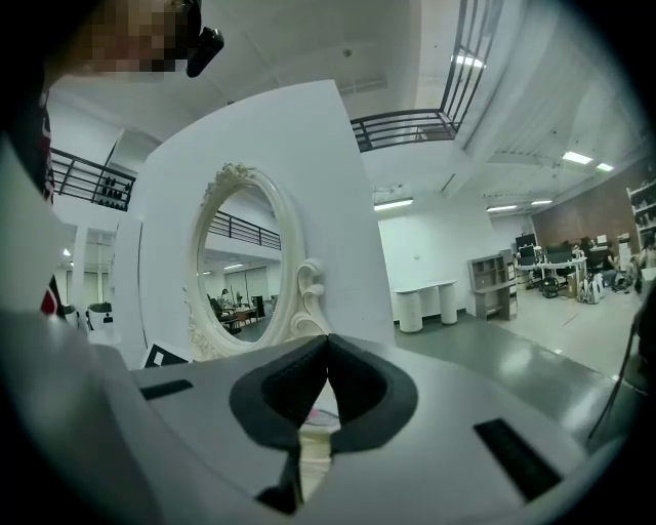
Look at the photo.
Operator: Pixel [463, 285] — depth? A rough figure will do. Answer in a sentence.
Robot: It's 2.5 m away.
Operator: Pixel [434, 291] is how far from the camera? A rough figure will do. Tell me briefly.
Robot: 2.7 m, roughly.
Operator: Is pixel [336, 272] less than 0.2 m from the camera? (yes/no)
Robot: no
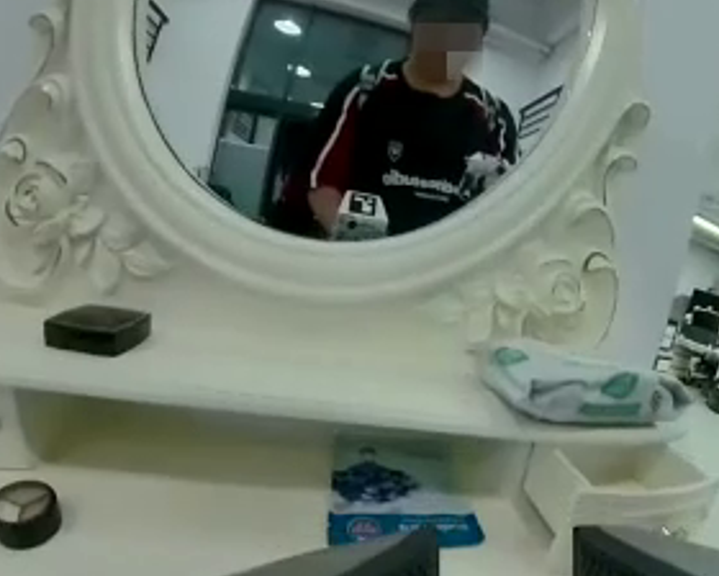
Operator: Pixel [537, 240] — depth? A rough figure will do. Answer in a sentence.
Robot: It's 0.4 m away.
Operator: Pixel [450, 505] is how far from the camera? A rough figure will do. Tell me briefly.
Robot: 0.3 m, roughly.
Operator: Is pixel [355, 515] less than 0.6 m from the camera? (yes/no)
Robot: yes
